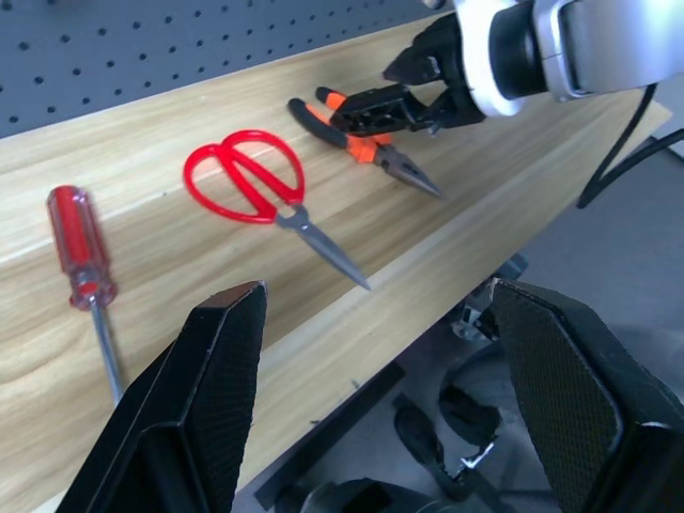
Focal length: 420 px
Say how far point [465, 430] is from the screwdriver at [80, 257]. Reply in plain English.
It comes to 0.55 m.

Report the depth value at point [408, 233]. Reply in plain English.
Roughly 0.34 m.

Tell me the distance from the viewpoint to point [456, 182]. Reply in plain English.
Its depth is about 0.38 m.

